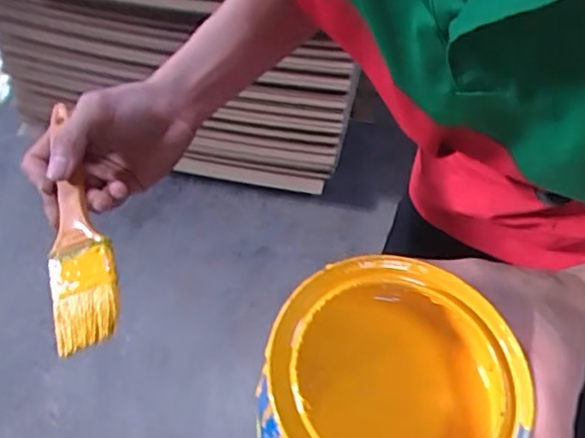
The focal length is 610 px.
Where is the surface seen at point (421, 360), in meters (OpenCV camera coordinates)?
(0.063, 0.069, 0.294)

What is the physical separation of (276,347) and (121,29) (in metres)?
1.28

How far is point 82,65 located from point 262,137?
464mm

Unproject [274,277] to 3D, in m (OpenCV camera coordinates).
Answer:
(-0.046, 0.153, 1.579)

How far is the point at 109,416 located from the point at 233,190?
2.235ft

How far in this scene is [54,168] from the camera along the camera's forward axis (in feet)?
1.36

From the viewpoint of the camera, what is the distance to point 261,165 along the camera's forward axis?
5.171 ft

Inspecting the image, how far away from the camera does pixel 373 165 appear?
1.73 m

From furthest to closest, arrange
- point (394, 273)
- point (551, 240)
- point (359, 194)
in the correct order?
point (359, 194) > point (551, 240) > point (394, 273)

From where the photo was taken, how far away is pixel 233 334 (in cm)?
144.8

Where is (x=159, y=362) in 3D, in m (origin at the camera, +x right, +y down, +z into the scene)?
(-0.317, 0.341, 1.442)

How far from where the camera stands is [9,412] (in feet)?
4.69

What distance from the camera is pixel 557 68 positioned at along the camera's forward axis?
0.30 m

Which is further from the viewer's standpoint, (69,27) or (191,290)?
(191,290)

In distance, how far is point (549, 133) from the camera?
367 millimetres

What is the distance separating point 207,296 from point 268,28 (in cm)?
107.9

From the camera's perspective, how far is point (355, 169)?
5.693 feet

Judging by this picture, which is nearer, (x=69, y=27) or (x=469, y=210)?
(x=469, y=210)

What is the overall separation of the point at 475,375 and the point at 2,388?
1.47 metres

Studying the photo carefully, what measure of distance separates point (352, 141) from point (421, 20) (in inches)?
55.87

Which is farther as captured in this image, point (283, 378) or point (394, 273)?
point (394, 273)

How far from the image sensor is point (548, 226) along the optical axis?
545 mm

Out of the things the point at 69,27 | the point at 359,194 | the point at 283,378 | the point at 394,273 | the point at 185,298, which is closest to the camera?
the point at 283,378
